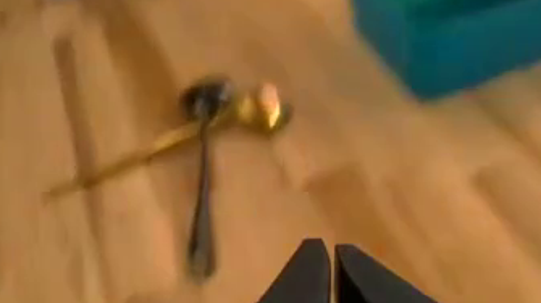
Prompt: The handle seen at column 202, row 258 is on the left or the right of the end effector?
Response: Left.

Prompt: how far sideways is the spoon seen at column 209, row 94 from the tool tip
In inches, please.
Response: Around 3 inches left.

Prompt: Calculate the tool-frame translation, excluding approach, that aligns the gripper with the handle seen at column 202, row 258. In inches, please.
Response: The gripper should go 2 inches left and 4 inches down.

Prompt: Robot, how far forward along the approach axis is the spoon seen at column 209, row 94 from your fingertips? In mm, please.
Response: 276 millimetres or so.

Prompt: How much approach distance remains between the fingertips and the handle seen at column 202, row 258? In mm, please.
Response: 168 millimetres from the fingertips.

